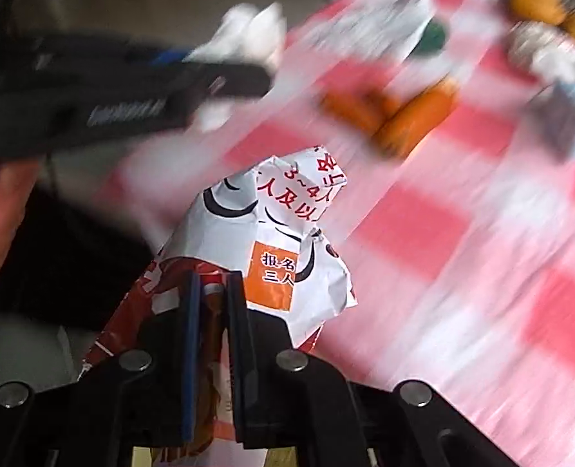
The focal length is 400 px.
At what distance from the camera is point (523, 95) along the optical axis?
0.267 meters

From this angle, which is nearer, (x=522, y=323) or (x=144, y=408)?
(x=144, y=408)

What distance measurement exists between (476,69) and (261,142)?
199 mm

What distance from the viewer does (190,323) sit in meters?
0.096

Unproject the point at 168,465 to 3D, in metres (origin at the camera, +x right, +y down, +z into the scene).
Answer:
(-0.031, 0.070, 0.100)

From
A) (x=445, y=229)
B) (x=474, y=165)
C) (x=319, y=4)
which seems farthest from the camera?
(x=319, y=4)

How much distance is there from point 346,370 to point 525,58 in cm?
29.5

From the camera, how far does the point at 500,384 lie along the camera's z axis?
15.4 centimetres

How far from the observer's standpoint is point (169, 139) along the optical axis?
0.931 ft

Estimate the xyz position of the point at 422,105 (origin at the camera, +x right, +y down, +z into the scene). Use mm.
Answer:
(90, -78, 237)

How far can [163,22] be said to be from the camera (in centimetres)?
152.7

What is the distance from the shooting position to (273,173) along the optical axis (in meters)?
0.150

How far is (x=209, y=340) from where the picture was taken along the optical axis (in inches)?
4.27

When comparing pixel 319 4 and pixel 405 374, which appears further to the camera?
pixel 319 4

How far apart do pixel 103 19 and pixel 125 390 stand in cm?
228.6

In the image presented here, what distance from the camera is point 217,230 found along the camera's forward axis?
13.0cm

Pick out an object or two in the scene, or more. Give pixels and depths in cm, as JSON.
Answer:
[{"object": "printed paper wrapper", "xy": [271, 264], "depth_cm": 13.3}]

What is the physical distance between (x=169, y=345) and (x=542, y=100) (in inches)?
12.61
